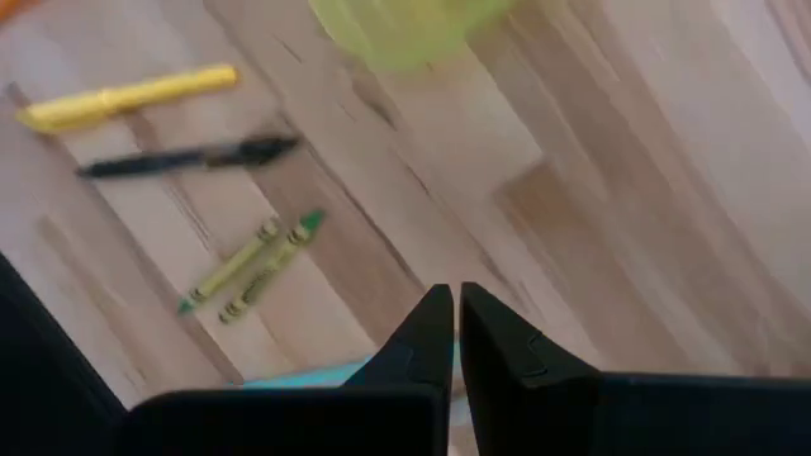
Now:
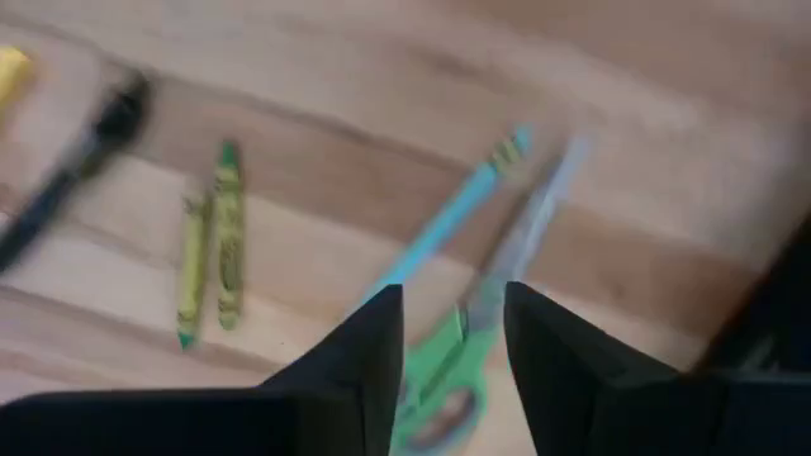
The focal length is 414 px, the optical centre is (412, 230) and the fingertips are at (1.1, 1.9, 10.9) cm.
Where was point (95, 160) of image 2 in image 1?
[226, 161]
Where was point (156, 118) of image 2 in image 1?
[281, 161]
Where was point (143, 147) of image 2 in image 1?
[258, 172]
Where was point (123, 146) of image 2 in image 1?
[247, 164]
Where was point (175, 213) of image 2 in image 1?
[248, 227]
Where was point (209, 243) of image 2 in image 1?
[255, 259]
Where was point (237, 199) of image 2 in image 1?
[296, 248]
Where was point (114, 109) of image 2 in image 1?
[267, 146]
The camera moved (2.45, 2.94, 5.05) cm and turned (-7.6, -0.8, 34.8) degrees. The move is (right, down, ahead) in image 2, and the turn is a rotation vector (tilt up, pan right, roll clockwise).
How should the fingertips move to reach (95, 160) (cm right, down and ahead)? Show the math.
Same point in image 1: (226, 161)
Lens distortion: small
With the camera's turn undone = (226, 161) rotated by (7.6, 0.8, -34.8) degrees = (208, 226)
Parallax in x = 208 - 95 = 113 px
Pixels from centre = 208 - 412 = -204 px
Depth = (focal length · move right - pixels from centre · move ahead) / parallax = (414 · 2.45 - (-204) · 5.05) / 113 = (1014.3 - (-1030.2)) / 113 = 2044.5 / 113 = 18.1 cm
Right of the camera ≈ -14.1 cm
Down from the camera ≈ -3.1 cm
From the fingertips = (right, down, depth) - fingertips = (-14.1, -3.1, 18.1) - (1.1, 1.9, 10.9) = (-15.2, -5.0, 7.2) cm
Between the fingers? no
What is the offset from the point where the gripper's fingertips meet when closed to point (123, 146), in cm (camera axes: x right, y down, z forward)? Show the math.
Same point in image 1: (247, 164)
Lens distortion: small
With the camera's turn undone = (247, 164) rotated by (7.6, 0.8, -34.8) degrees = (227, 217)
Parallax in x = 227 - 123 = 104 px
Pixels from centre = 227 - 412 = -185 px
Depth = (focal length · move right - pixels from centre · move ahead) / parallax = (414 · 2.45 - (-185) · 5.05) / 104 = (1014.3 - (-934.25)) / 104 = 1948.55 / 104 = 18.7 cm
Right of the camera = (x - centre x) · depth / focal length = (123 - 412) · 18.7 / 414 = -13.1 cm
Down from the camera = (y - centre y) · depth / focal length = (146 - 230) · 18.7 / 414 = -3.8 cm
From the fingertips = (right, down, depth) - fingertips = (-13.1, -3.8, 18.7) - (1.1, 1.9, 10.9) = (-14.2, -5.7, 7.8) cm
Between the fingers? no
